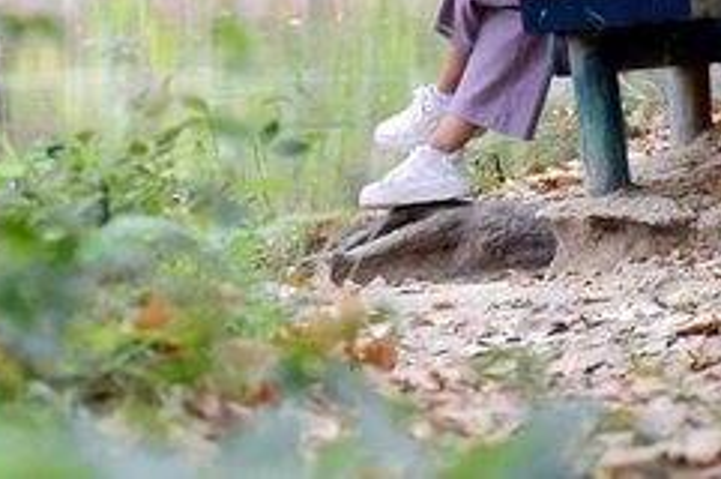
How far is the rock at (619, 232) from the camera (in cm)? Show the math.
Edge pixels: (553, 239), (696, 218)
Actual size ≈ 34.9 cm
Size in pixels = √((696 − 553)² + (239 − 218)²) = 145 px
Focal length ≈ 5080 px
Distance from the camera = focal length × actual size ÷ size in pixels = 5080 × 34.9 ÷ 145 = 1222.7 cm
